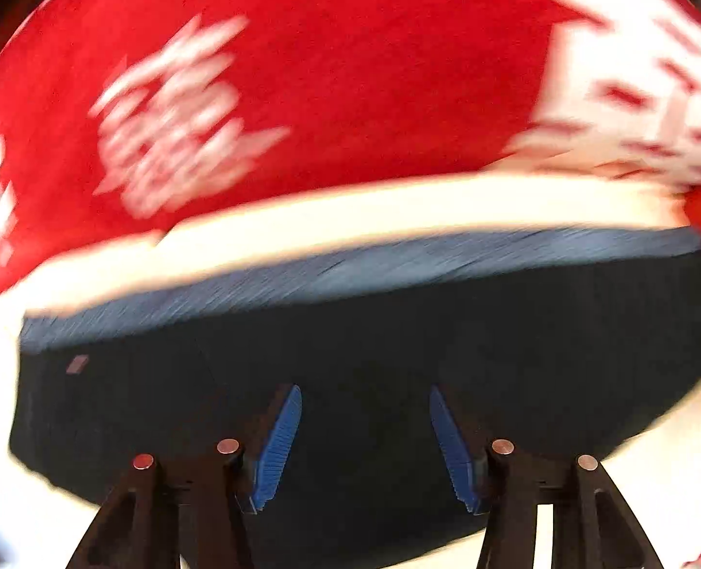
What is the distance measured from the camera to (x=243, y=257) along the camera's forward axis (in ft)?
0.79

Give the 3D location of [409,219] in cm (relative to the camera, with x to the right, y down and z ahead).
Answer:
(4.6, -5.3, 23.2)

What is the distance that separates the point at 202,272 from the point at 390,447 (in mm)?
208

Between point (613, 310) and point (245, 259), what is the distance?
322mm

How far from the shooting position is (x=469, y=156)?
22.3 cm

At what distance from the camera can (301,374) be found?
19.3 cm

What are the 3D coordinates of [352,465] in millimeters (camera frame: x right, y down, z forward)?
(0, 116, 168)

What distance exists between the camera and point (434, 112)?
0.18 metres

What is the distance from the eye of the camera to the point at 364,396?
184mm

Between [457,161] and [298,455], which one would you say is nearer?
[298,455]

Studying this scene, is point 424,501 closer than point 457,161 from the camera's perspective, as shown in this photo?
Yes

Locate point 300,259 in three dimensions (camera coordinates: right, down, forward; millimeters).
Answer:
(-38, -19, 226)

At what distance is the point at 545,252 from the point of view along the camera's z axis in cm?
21.3

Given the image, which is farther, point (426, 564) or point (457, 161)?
point (457, 161)

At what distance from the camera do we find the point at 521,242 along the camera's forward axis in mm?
218

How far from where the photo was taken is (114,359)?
20.0 cm

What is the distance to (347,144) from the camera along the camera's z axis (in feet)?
0.68

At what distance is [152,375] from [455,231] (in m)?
0.27

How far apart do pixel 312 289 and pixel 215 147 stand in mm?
134

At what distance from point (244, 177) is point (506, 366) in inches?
9.61

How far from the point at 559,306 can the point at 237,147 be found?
0.28 metres
